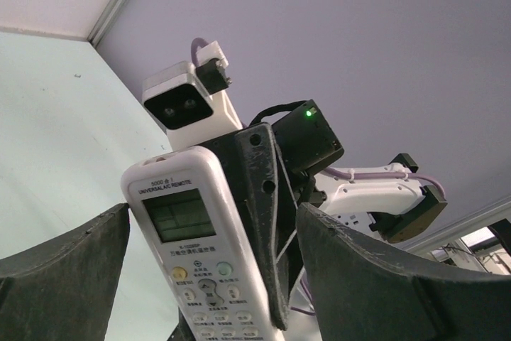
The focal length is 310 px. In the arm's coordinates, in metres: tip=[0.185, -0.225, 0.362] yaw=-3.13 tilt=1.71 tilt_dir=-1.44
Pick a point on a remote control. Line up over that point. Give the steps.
Remote control: at (196, 241)
Spot straight below the gripper: (212, 209)
Offset right in the image ≈ -0.001 m
Offset up in the image ≈ -0.014 m
Image right, in the arm's axes = (cos(yaw), sin(yaw)) = (cos(-3.13), sin(-3.13)) = (-1.000, -0.012)
Image up, in the arm's axes = (-sin(yaw), cos(yaw)) = (0.012, -1.000)
Move = offset right × image right + offset up × image up = -0.001 × (-1.000, -0.012) + (-0.014) × (0.012, -1.000) = (0.001, 0.014) m
Target = tip + move = (0.185, -0.225) + (0.001, 0.014) = (0.186, -0.211) m
Distance to move = √(0.001² + 0.014²) = 0.014 m
Lined up already (within 0.02 m)? 0.014 < 0.02, so yes
